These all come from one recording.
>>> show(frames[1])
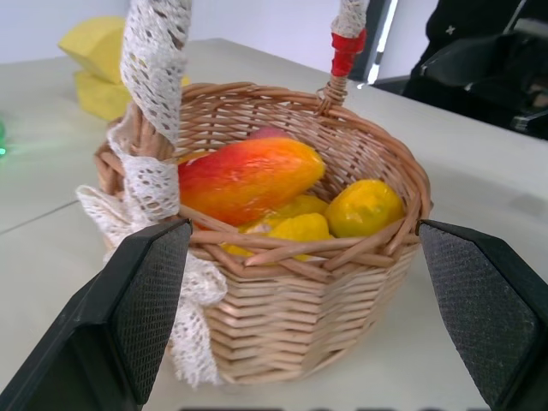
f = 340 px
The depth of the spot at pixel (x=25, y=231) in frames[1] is 25.2 centimetres.
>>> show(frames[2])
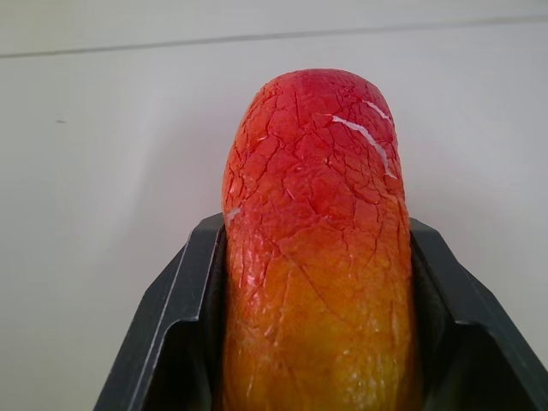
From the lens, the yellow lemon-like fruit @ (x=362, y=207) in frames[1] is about 21.0 centimetres away.
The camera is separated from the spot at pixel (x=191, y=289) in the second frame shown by 6.0 centimetres.
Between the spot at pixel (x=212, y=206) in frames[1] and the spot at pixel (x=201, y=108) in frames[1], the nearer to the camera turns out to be the spot at pixel (x=212, y=206) in frames[1].
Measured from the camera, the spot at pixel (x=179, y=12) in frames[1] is 9.5 centimetres away.
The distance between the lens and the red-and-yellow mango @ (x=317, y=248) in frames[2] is 6.0 centimetres.
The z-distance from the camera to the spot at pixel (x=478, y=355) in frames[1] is 7.3 centimetres.
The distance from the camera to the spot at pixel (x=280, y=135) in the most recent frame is 7.4 centimetres.
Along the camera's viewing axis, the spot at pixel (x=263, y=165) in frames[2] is 7.0 centimetres out.
